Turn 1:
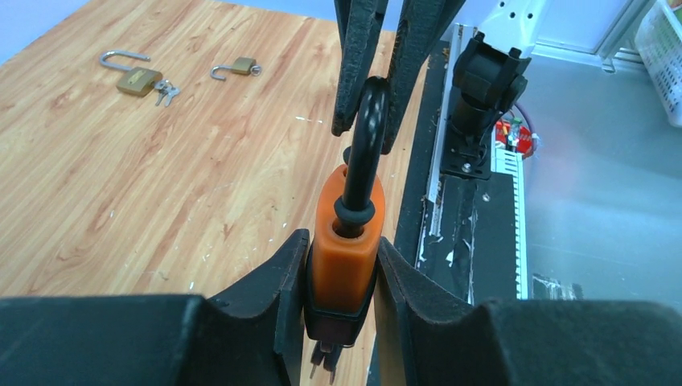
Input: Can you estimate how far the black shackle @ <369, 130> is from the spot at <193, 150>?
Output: approx 48.1 cm
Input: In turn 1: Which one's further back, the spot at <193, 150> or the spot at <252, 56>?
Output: The spot at <252, 56> is further.
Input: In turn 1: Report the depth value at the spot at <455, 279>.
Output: Roughly 40.6 cm from the viewpoint.
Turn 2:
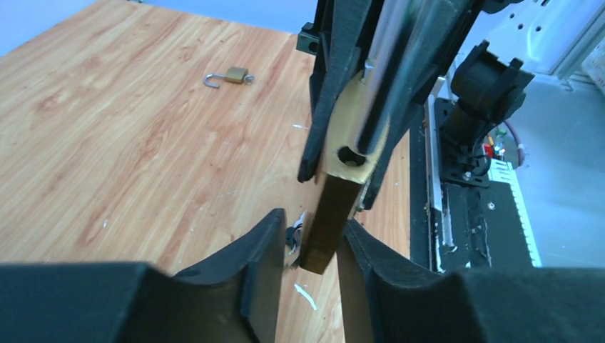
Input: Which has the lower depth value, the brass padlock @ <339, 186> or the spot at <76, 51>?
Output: The brass padlock @ <339, 186>.
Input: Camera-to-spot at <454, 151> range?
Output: It's about 47.1 cm away.
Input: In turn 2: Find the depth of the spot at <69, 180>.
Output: 38.0 cm.
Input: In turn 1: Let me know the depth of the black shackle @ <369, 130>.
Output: 7.6 cm from the camera.
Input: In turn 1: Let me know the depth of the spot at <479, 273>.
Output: Depth: 40.8 cm.
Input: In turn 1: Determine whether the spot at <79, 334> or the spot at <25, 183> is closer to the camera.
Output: The spot at <79, 334> is closer.
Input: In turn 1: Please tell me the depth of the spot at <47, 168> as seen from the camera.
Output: Close to 46.8 cm.
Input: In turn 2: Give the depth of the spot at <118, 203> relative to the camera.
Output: That's 36.8 cm.
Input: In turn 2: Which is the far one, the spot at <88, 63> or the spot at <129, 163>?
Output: The spot at <88, 63> is further away.
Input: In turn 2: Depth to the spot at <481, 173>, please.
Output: It's roughly 44.8 cm from the lens.
